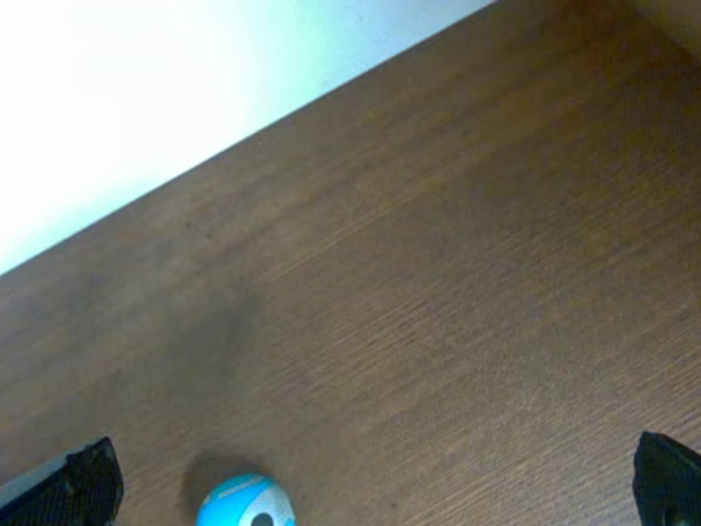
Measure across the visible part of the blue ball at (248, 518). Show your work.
True span ≈ 5.6 cm
Opposite edges: (197, 518), (294, 518)
Span in the image = 294 - 197 = 97 px
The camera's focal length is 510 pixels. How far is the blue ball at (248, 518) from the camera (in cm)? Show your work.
Depth = focal length * true span / span in the image = 510 * 5.6 / 97 = 29.4 cm
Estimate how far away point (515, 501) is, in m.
0.313
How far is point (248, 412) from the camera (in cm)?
36.6
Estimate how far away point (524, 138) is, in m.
0.421
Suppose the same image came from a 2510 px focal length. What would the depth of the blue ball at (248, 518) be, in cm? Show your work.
Depth = focal length * true span / span in the image = 2510 * 5.6 / 97 = 144.9 cm
